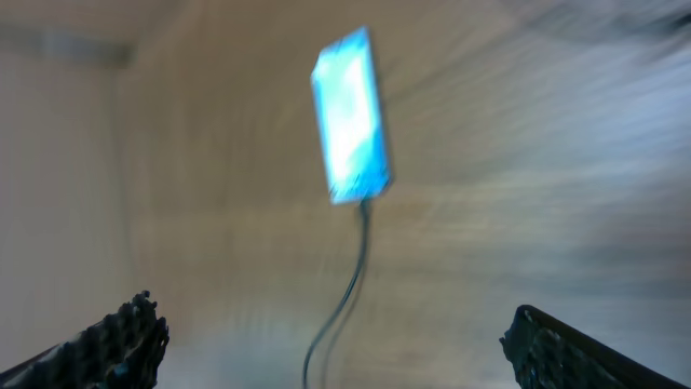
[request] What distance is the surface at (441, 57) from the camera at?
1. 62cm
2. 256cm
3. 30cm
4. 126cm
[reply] 3
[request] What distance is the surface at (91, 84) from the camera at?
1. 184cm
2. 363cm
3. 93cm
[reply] 3
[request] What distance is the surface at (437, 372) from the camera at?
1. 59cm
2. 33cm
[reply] 2
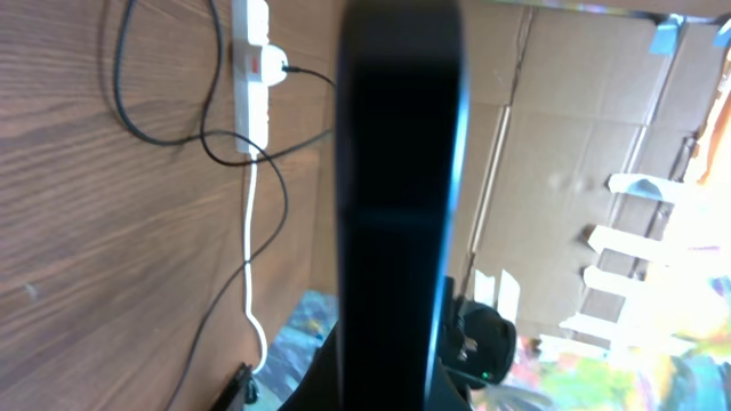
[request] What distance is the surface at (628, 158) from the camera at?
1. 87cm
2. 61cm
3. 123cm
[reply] 1
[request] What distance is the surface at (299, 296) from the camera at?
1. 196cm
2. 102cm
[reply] 2
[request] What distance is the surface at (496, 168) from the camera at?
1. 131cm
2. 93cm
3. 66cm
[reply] 2
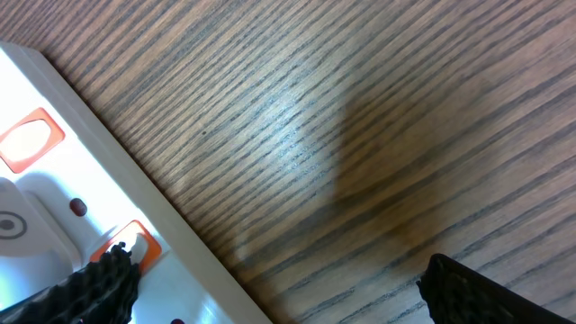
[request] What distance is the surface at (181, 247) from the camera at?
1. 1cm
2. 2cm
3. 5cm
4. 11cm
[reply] 4
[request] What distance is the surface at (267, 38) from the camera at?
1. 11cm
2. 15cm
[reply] 1
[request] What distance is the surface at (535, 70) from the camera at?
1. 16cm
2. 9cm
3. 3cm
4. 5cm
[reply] 2
